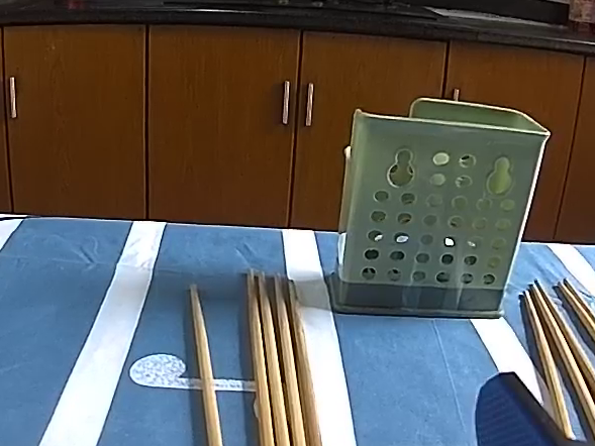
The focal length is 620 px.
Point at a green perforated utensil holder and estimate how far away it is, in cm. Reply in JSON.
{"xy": [434, 184], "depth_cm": 38.8}
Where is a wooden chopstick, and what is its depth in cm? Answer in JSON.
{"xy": [199, 325], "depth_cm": 40.1}
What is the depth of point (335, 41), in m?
1.472
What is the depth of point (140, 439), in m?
0.300
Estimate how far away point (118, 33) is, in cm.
147.9
